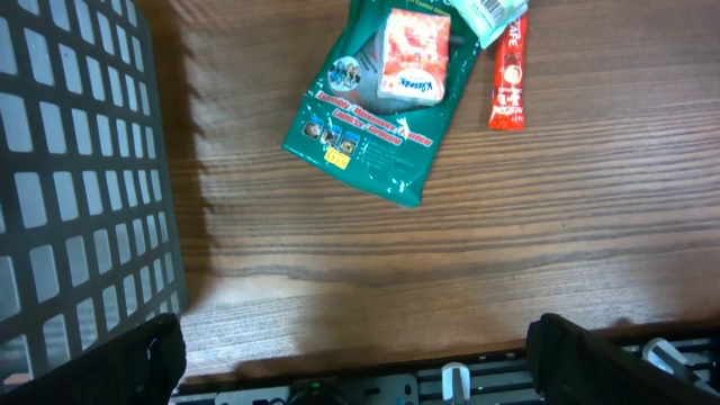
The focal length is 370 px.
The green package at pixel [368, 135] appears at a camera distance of 0.33 m.
